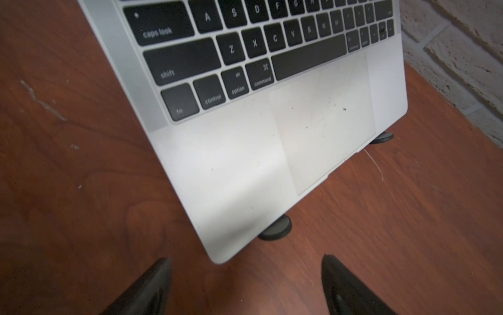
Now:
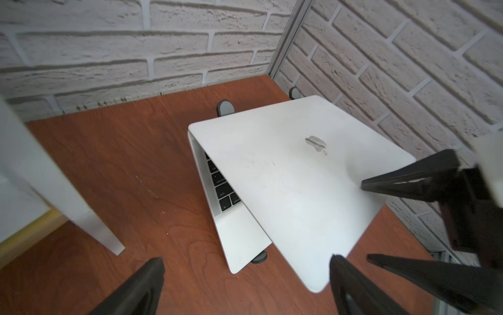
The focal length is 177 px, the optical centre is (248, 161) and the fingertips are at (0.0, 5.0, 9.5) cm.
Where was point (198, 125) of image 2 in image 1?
out of view
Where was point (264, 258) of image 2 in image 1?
[287, 229]
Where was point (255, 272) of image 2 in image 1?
[269, 257]
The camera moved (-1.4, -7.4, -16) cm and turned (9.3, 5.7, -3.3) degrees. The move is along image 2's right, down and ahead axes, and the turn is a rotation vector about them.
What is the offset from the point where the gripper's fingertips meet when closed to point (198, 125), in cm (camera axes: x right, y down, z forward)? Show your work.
In image 1: out of view, so can't triangulate
Estimated depth: about 23.5 cm
Right of the camera: about -6.6 cm
Down from the camera: about -4.5 cm
From the fingertips = (right, down, depth) - fingertips = (-6.6, -4.5, 23.5) - (0.0, 5.0, 9.5) = (-6.6, -9.5, 14.0) cm
Would closing now pinch that exact spot? no
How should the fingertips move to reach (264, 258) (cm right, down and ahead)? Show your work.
In image 1: (287, 229)
Lens distortion: small
Corrected for the turn = (287, 229) rotated by (-9.3, -5.7, 3.3) degrees = (266, 265)
Shift in y = 265 - 258 = 7 px, too small to triangulate
Estimated depth: about 29.4 cm
Right of the camera: about 2.8 cm
Down from the camera: about 15.1 cm
From the fingertips = (right, down, depth) - fingertips = (2.8, 15.1, 29.4) - (0.0, 5.0, 9.5) = (2.8, 10.1, 19.9) cm
Would closing now pinch that exact spot? no
